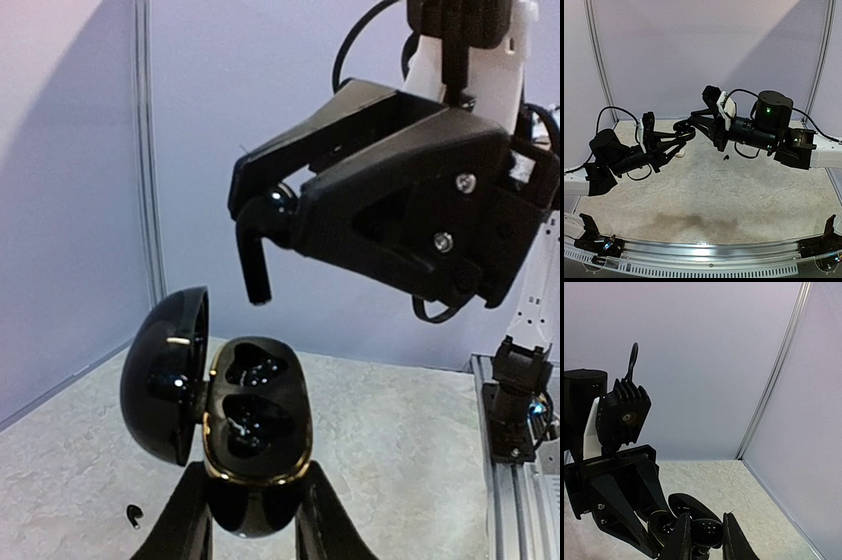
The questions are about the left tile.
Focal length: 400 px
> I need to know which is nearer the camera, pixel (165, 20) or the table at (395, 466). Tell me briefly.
The table at (395, 466).
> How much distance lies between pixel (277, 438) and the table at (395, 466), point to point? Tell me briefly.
It's about 476mm.
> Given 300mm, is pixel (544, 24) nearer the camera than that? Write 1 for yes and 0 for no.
0
